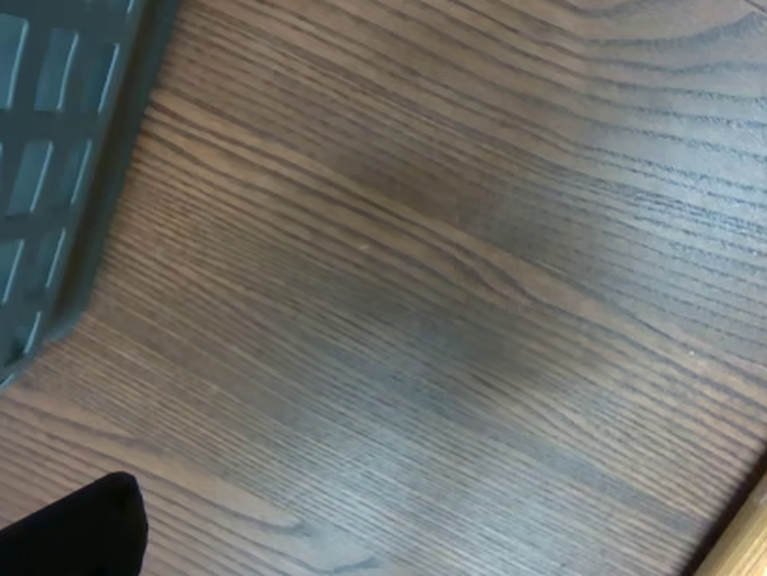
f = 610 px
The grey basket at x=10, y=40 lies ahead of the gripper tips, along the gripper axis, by 10.7 cm.
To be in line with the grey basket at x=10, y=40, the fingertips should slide 12.1 cm to the left.
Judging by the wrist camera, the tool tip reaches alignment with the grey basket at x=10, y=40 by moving up.
